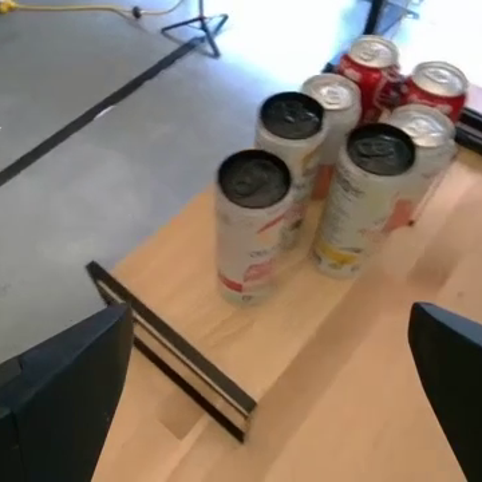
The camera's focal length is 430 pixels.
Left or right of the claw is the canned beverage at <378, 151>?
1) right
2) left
1
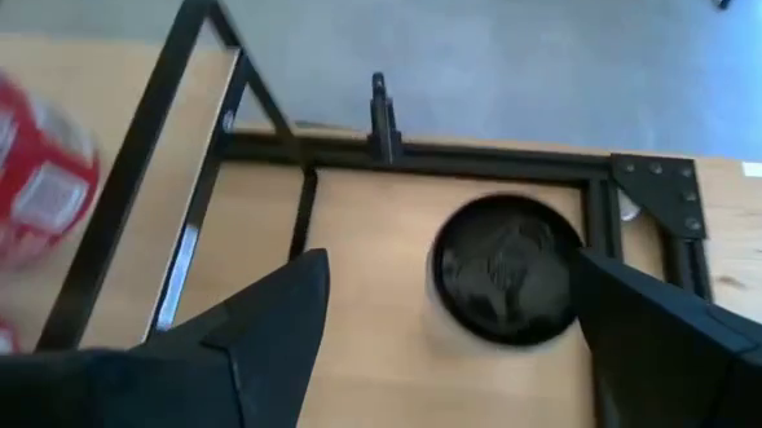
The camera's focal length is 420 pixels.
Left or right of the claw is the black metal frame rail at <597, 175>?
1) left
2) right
2
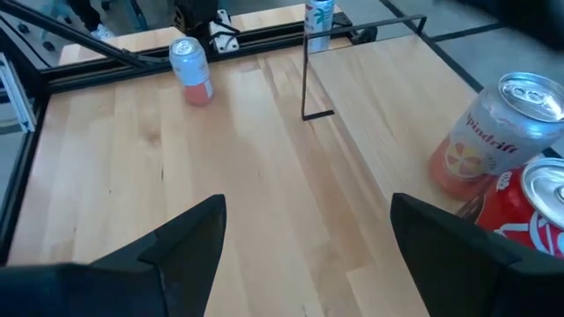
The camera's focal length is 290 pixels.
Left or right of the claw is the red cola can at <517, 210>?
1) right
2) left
1
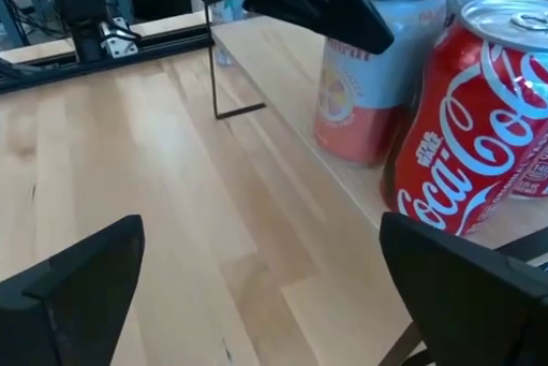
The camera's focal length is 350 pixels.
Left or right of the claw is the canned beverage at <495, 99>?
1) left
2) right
2
